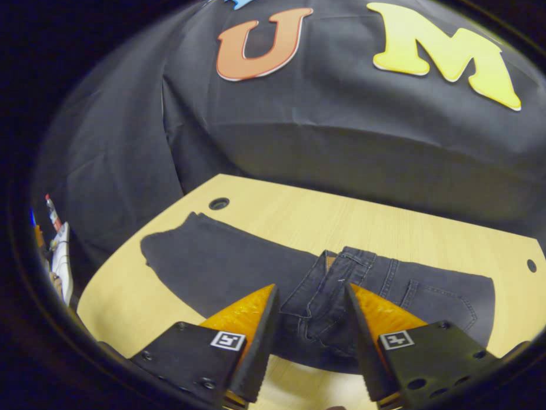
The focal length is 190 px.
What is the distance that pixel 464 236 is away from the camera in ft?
0.88

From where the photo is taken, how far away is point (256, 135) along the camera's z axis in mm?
435

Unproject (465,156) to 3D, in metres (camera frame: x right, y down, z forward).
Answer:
(0.402, -0.129, 0.232)

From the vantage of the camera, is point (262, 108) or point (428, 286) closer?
point (428, 286)

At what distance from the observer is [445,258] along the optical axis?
239 mm

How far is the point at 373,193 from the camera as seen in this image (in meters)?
0.42

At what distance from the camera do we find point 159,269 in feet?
1.02

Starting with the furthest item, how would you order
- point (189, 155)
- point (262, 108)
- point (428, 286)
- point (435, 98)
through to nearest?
point (189, 155), point (262, 108), point (435, 98), point (428, 286)

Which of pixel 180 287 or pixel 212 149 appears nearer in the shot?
pixel 180 287

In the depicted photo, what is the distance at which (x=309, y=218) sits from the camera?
403 millimetres

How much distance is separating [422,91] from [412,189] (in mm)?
271

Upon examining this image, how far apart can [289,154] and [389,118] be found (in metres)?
0.25

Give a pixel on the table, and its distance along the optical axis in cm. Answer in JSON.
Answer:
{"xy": [405, 224], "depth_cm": 34.7}

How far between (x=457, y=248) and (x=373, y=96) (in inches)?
16.54

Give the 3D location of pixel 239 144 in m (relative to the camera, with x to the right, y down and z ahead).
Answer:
(-0.093, -0.178, 0.464)

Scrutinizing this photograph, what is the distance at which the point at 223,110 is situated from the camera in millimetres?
418

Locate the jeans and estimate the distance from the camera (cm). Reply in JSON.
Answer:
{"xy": [316, 312], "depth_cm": 19.2}

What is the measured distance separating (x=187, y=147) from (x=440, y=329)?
65.0cm

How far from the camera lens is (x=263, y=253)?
31.9 cm
